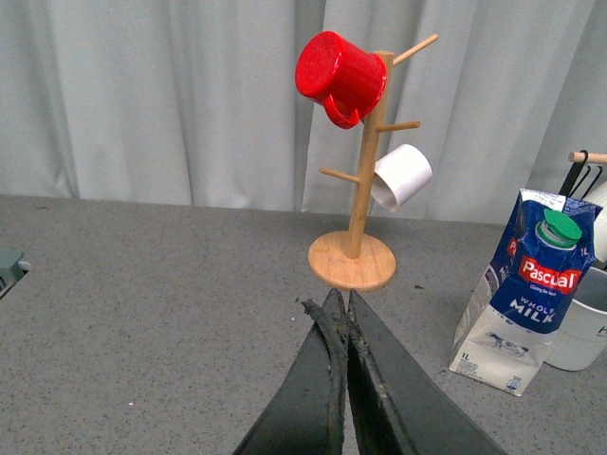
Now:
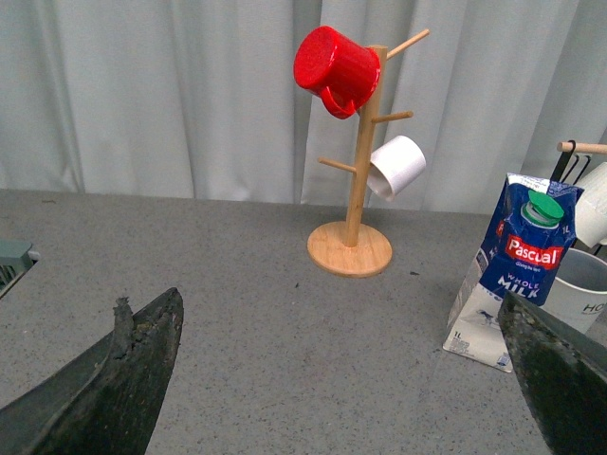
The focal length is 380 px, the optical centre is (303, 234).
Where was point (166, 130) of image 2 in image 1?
[163, 135]
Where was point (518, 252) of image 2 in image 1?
[532, 275]
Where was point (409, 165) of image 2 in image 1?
[414, 176]
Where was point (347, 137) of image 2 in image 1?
[350, 145]
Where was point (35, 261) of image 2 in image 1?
[25, 271]
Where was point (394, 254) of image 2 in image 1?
[397, 266]
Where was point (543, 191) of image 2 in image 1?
[559, 209]
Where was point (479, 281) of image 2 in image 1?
[489, 302]
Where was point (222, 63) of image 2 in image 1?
[221, 68]
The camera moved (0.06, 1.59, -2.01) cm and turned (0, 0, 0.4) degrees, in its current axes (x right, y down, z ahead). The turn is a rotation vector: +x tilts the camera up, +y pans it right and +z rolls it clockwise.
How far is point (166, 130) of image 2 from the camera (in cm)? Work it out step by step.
Same point in image 1: (163, 135)
Lens distortion: small
With the camera's turn undone = (163, 135) rotated by (0, 0, -0.4) degrees = (162, 136)
Disparity in y = 136 - 130 = 6 px, too small to triangulate
Depth by eye ≈ 63.0 cm
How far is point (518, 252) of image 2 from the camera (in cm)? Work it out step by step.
Same point in image 1: (532, 275)
Lens distortion: small
With the camera's turn undone = (532, 275) rotated by (0, 0, -0.4) degrees = (532, 273)
Disparity in y = 273 - 252 = 21 px
Pixels from centre = 273 - 234 = 39 px
Depth = (focal length × move down - pixels from centre × move ahead) / disparity = (380 × 1.59 - 39 × (-2.01)) / 21 = (604.2 - (-78.39)) / 21 = 682.59 / 21 = 32.5 cm
